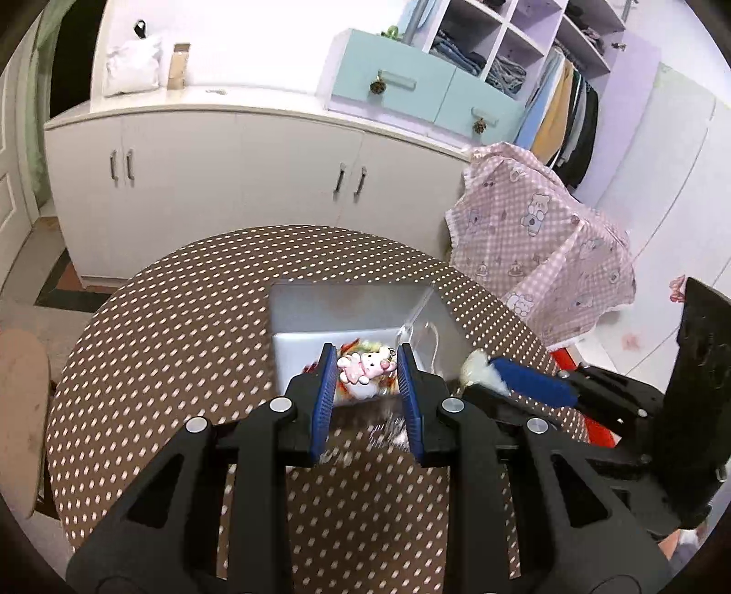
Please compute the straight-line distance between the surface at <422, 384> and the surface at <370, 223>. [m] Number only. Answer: 0.924
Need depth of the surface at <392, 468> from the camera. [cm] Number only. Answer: 18.1
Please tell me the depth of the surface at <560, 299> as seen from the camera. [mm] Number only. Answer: 795
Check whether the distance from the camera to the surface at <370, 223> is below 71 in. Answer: Yep.
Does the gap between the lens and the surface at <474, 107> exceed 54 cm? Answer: Yep.
